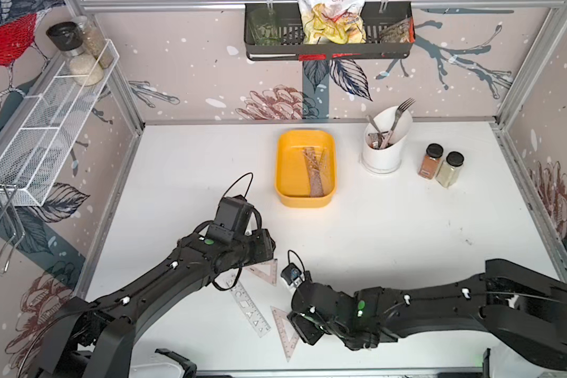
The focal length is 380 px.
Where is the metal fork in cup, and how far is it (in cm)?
(402, 107), 102.0 cm
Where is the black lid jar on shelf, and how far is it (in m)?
(68, 36), 0.788 m
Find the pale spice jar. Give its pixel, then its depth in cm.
(447, 175), 102.7 cm
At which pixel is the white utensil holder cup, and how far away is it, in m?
(385, 136), 1.070 m
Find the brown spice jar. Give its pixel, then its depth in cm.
(431, 160), 102.8 cm
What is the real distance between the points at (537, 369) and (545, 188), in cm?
74.1
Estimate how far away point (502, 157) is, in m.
1.15
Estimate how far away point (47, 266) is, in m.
0.87
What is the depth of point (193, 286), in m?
0.58
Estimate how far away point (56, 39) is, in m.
0.80
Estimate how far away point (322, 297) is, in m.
0.64
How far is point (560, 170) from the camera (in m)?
1.01
